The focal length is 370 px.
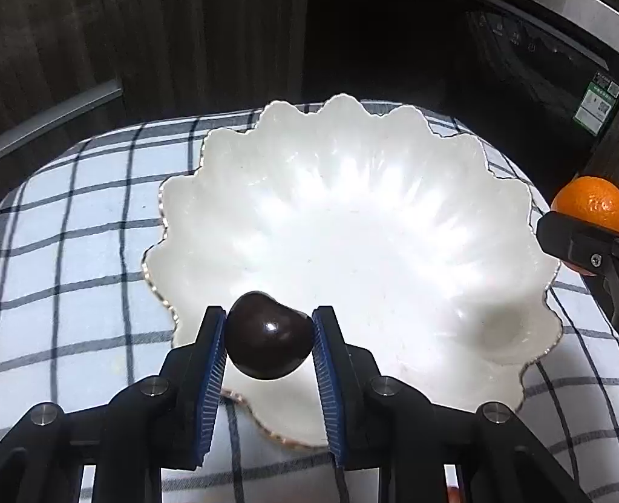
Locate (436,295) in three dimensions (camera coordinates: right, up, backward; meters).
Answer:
(0.101, -0.036, -0.281)

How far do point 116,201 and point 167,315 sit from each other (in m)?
0.129

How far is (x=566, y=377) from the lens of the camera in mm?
244

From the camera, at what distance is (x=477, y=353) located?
0.795 feet

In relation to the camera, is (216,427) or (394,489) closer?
(394,489)

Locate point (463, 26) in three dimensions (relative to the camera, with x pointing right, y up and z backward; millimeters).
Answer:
(245, 333, -456)

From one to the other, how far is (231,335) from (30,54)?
0.558 meters

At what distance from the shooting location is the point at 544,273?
234 millimetres

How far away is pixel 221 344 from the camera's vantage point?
105 mm

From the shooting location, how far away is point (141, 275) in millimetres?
268

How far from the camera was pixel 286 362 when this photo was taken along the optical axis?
0.372 ft

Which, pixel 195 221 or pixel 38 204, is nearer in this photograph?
pixel 195 221

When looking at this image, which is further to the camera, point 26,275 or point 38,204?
point 38,204

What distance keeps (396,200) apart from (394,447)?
0.286 meters

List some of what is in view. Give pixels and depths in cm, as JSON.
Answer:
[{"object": "checked cloth", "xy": [61, 234], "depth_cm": 27.7}, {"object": "white scalloped bowl", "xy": [351, 234], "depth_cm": 30.9}, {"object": "dark plum", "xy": [269, 336], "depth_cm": 11.0}]

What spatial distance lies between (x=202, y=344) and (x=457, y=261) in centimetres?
25.5

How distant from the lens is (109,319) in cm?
24.3

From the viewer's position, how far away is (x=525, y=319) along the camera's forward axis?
22.9cm
